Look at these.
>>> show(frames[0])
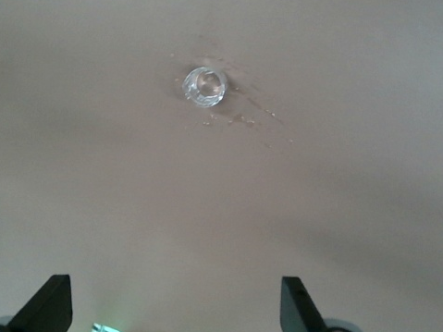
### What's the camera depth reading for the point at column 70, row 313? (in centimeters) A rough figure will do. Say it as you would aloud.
Fifteen centimetres.

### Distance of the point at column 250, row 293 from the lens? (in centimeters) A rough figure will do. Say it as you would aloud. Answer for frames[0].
Fifty-eight centimetres.

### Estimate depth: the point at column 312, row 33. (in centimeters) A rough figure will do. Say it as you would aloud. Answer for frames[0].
Forty-five centimetres.

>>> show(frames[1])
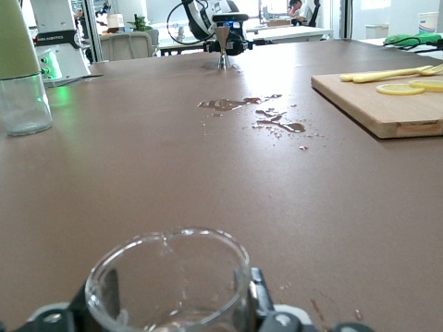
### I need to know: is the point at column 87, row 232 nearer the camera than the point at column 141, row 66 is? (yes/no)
Yes.

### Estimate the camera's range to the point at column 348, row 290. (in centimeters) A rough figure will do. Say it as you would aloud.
Eighteen centimetres.

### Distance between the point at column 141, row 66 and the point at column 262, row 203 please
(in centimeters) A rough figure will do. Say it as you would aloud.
One hundred fifteen centimetres.

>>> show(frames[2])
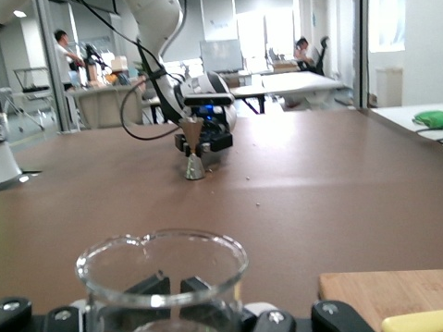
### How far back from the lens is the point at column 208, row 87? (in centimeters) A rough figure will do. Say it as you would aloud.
Eighty-two centimetres.

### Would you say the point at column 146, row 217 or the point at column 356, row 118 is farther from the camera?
The point at column 356, row 118.

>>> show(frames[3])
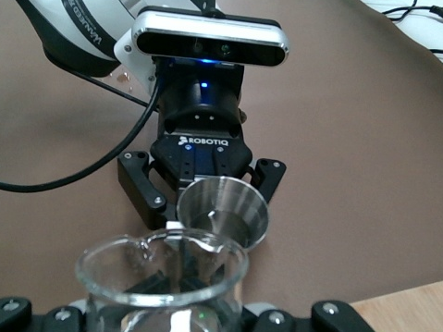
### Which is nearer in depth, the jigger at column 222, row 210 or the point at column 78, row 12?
The jigger at column 222, row 210.

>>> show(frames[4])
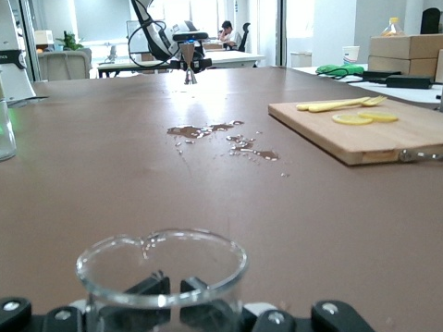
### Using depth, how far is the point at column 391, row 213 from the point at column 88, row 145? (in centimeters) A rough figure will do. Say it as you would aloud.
Forty-three centimetres.

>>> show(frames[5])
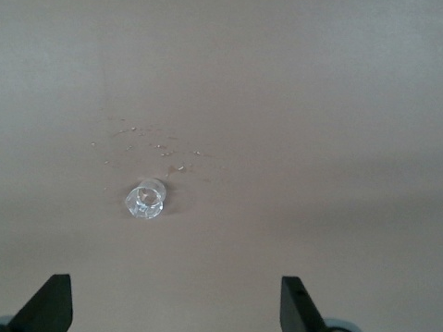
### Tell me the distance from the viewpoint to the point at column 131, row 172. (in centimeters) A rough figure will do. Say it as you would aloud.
Fifty-four centimetres.

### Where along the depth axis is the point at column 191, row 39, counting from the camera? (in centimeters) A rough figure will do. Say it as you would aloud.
Fifty-one centimetres.

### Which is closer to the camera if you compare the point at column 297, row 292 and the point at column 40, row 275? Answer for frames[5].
The point at column 297, row 292.

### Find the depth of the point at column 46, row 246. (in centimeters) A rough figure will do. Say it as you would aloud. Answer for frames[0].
Sixty-one centimetres.

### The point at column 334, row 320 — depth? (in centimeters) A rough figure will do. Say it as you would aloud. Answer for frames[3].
Eleven centimetres.

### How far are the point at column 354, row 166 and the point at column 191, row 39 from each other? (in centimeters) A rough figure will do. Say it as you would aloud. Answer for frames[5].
Thirty-one centimetres.

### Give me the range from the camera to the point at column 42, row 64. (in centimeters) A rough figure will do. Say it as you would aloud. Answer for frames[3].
Fifty-seven centimetres.

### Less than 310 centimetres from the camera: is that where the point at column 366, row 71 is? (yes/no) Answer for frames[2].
Yes.

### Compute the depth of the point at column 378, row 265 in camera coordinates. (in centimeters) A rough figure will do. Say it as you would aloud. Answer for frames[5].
Fifty-eight centimetres.

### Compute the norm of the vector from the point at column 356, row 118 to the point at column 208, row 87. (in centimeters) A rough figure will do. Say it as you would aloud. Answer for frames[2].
Fifty-six centimetres.

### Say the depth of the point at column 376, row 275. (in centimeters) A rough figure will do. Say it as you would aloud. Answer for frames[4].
Twenty-three centimetres.

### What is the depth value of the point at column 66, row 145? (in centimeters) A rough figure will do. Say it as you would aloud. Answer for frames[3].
Forty-three centimetres.

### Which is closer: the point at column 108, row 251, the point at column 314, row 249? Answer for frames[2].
The point at column 108, row 251.

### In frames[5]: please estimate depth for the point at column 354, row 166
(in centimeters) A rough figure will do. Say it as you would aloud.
Fifty-five centimetres.

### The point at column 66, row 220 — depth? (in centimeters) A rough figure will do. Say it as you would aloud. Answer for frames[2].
Fifty-seven centimetres.

